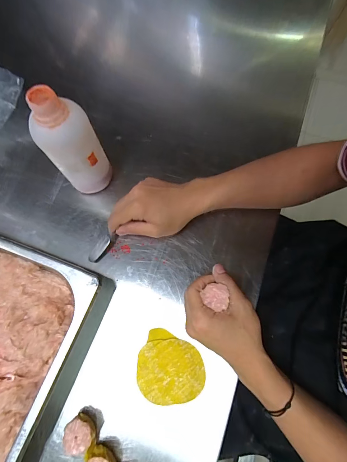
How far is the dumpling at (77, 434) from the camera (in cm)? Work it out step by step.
Opposite edges: (80, 412), (80, 456)
Actual size ≈ 5.7 cm
Size in the image = 456 - 412 = 44 px
Focal length ≈ 260 px
Distance from the camera = focal length * actual size / size in the image = 260 * 5.7 / 44 = 33.7 cm
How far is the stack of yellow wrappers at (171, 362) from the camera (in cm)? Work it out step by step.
Opposite edges: (163, 328), (163, 406)
Actual size ≈ 10.8 cm
Size in the image = 406 - 328 = 78 px
Distance from the camera = focal length * actual size / size in the image = 260 * 10.8 / 78 = 36.0 cm
